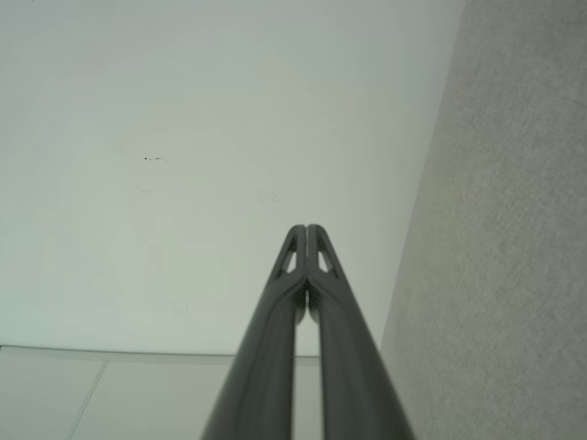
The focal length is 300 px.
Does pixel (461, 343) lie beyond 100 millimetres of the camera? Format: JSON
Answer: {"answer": true}
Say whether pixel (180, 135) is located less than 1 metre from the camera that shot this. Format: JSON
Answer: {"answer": true}
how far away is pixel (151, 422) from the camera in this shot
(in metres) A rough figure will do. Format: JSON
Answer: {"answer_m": 0.78}
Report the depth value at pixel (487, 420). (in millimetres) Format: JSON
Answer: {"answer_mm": 223}
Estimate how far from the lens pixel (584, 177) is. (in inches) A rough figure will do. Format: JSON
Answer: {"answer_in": 6}
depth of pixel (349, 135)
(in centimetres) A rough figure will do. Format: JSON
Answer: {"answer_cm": 56}
